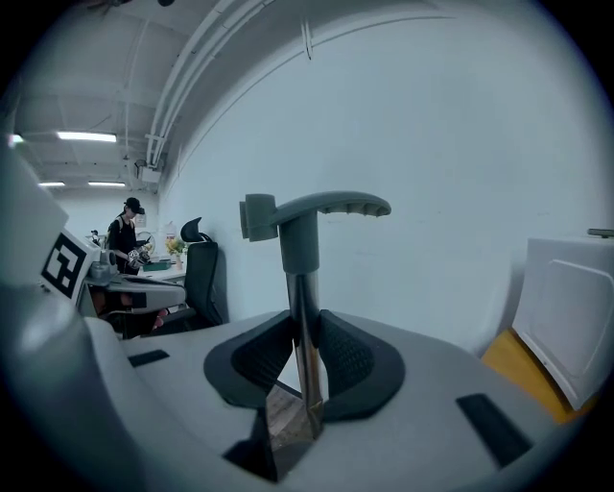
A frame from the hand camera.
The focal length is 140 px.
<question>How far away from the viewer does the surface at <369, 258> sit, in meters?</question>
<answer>Roughly 0.414 meters.</answer>
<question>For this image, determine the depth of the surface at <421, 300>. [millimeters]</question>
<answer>Somewhere near 337 millimeters.</answer>
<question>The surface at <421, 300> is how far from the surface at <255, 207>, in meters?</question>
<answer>Around 0.469 meters.</answer>
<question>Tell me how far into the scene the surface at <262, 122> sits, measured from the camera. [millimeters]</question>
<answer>Estimated at 622 millimeters.</answer>
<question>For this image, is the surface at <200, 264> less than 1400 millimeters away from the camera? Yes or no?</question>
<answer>Yes.</answer>
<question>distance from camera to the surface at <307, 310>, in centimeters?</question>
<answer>The camera is 8.4 centimeters from the surface at <307, 310>.</answer>
